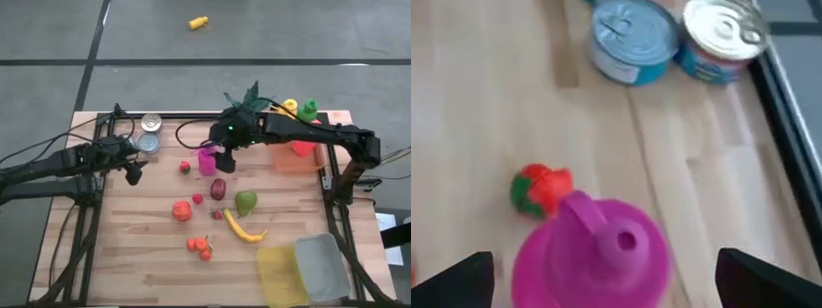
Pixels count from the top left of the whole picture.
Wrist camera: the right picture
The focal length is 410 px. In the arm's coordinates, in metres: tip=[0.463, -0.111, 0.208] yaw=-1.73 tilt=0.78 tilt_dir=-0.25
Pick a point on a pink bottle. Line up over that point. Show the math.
Pink bottle: at (591, 275)
Where the gripper would land: (599, 295)
Gap right in the image ≈ -0.003 m
Gap up in the image ≈ 0.007 m
Image right, in the arm's axes = (cos(yaw), sin(yaw)) = (cos(-1.73), sin(-1.73)) = (-0.159, -0.987)
Image up, in the arm's axes = (-sin(yaw), cos(yaw)) = (0.987, -0.159)
Move = gap right * image right + gap up * image up = -0.003 * (-0.159, -0.987) + 0.007 * (0.987, -0.159) = (0.007, 0.002) m
New position = tip + move = (0.463, -0.111) + (0.007, 0.002) = (0.470, -0.109) m
Length of the move = sqrt(0.007^2 + 0.002^2) = 0.007 m
Lined up before the move (within 0.02 m)? 0.007 < 0.02, so yes
